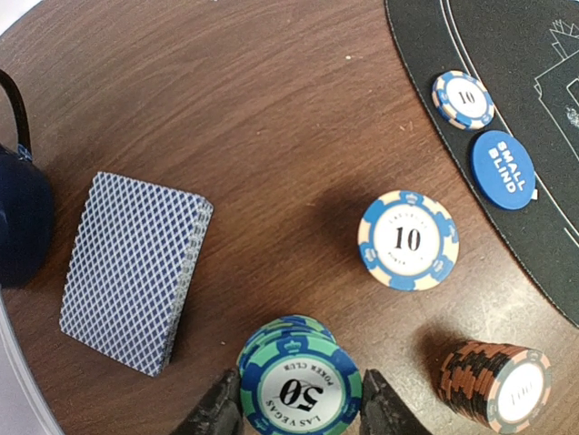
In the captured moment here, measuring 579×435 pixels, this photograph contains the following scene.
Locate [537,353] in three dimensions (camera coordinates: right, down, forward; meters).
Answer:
(0.106, 0.058, 0.092)

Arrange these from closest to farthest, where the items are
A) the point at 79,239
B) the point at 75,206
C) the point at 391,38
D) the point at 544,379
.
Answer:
the point at 544,379 < the point at 79,239 < the point at 75,206 < the point at 391,38

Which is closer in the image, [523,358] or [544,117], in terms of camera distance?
[523,358]

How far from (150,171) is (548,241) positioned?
23.6cm

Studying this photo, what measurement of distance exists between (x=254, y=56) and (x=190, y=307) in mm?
146

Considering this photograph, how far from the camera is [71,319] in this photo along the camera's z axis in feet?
0.395

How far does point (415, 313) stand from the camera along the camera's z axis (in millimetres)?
137

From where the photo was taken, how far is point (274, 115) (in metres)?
0.159

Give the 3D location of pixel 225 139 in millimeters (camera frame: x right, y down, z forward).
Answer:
(-34, -41, 156)

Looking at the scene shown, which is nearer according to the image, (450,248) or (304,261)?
(450,248)

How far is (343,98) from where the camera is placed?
161 mm

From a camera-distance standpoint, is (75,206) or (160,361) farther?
(75,206)

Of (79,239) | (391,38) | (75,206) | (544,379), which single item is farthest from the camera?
(391,38)

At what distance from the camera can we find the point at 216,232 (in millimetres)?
146

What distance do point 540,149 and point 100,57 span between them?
1.023 ft

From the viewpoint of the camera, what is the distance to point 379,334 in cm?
13.5

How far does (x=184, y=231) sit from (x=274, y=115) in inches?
3.06

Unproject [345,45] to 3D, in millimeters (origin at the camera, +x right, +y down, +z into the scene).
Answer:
(35, -108, 170)

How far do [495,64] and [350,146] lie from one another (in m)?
0.138

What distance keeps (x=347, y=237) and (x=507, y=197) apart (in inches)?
3.80

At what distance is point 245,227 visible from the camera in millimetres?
147

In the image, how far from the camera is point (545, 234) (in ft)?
0.461

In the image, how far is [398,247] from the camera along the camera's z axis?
11.3 centimetres
